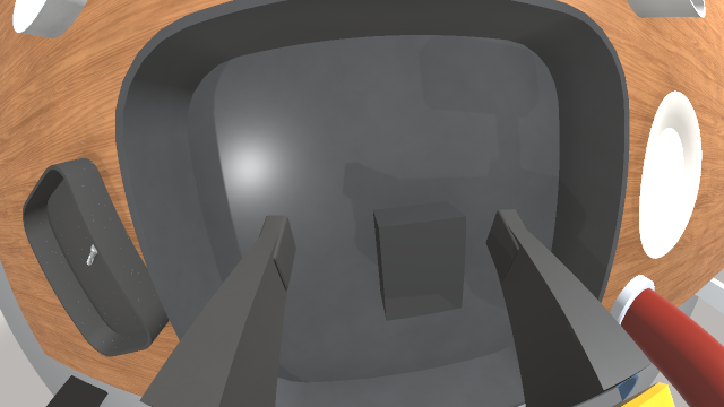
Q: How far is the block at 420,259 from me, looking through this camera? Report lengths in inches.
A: ~6.4 inches
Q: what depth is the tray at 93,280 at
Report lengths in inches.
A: ~7.6 inches
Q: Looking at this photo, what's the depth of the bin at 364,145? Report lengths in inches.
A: ~7.0 inches
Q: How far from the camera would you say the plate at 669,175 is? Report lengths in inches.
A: ~7.8 inches
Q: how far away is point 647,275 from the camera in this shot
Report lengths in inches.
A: ~9.5 inches
